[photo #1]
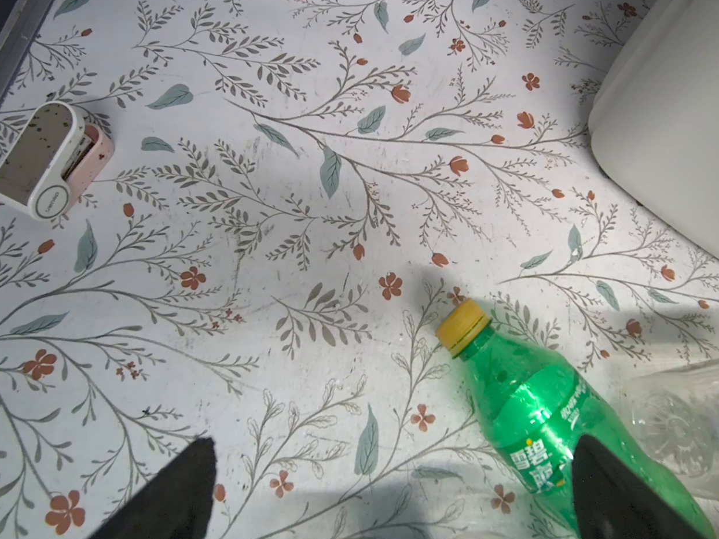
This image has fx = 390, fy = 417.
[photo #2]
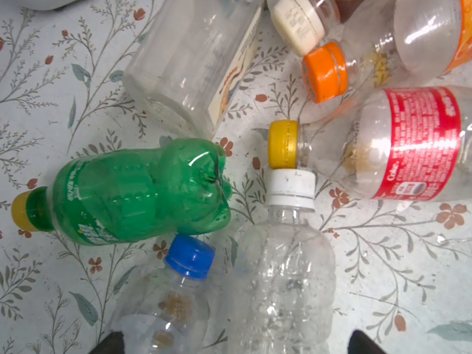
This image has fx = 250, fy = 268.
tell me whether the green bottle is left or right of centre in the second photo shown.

Left.

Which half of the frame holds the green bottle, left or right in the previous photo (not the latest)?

Right.

